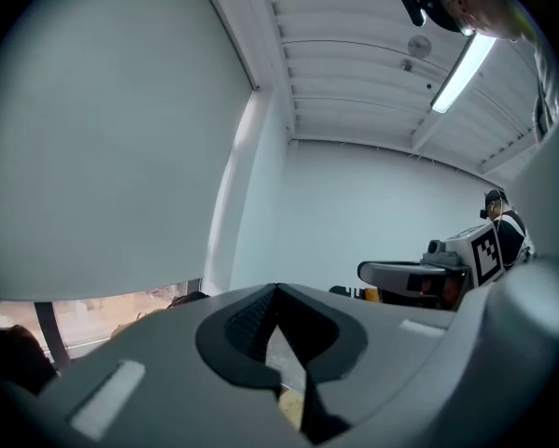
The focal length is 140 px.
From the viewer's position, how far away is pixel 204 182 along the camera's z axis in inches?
31.21

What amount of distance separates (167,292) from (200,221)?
639 millimetres

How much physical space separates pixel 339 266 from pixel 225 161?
168.0 centimetres

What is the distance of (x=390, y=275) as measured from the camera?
0.373ft

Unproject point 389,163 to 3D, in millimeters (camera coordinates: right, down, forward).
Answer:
(1635, -876, 1669)

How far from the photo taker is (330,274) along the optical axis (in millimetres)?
1671

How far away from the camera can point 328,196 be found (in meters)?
1.783

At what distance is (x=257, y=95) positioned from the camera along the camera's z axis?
1.072 m

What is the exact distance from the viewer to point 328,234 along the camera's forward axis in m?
1.726

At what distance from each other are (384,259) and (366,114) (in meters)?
1.926

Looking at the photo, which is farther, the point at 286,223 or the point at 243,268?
the point at 286,223

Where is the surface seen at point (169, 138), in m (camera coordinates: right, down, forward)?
(-0.516, -0.394, 0.492)

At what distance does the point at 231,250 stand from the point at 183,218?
367 millimetres

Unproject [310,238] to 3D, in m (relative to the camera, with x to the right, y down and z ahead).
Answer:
(0.390, 0.185, 1.760)

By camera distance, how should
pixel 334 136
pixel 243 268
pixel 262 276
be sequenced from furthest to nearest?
pixel 334 136 > pixel 262 276 > pixel 243 268

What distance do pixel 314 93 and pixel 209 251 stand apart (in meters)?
2.047

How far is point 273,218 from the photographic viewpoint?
5.489ft

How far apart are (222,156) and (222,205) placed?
0.361 meters

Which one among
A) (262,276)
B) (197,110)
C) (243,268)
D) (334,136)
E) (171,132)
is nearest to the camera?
(171,132)

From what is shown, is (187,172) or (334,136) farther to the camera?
(334,136)

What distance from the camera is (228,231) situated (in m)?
0.927

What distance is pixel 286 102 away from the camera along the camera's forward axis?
134.3cm

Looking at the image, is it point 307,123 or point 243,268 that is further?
point 307,123
